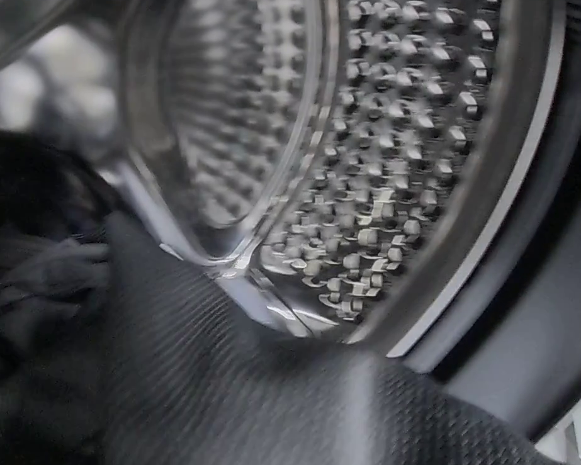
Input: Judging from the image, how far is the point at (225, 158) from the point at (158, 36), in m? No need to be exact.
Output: 0.13 m
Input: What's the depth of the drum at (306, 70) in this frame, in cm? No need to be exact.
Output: 33 cm
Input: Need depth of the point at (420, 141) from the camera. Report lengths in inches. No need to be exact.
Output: 10 in
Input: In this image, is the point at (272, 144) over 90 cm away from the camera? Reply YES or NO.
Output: NO
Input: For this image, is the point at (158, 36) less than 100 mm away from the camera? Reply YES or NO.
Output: NO
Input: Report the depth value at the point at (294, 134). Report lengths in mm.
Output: 352 mm
